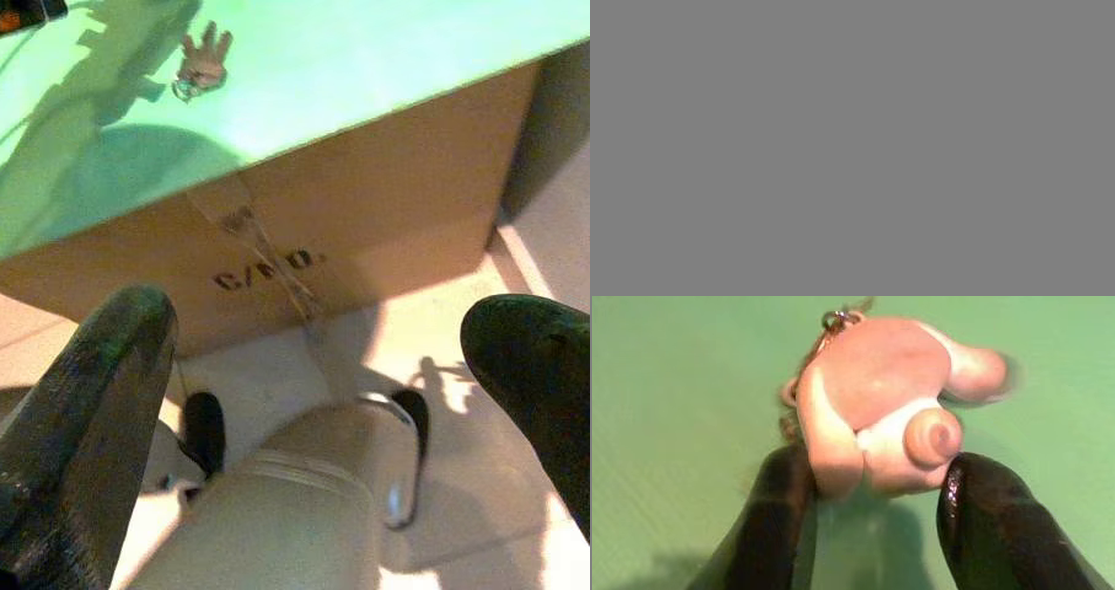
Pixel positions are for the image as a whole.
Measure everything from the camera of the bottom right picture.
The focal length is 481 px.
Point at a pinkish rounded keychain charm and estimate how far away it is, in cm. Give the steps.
Location: (879, 401)
Edges: (813, 353), (956, 456)
Size in pixels = √((956 − 813)² + (456 − 353)²) = 176 px
Actual size ≈ 3.8 cm
Distance from the camera = focal length × actual size ÷ size in pixels = 481 × 3.8 ÷ 176 = 10.4 cm
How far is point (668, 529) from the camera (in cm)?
17.2
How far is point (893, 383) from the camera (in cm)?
9.6
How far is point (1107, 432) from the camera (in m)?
0.20
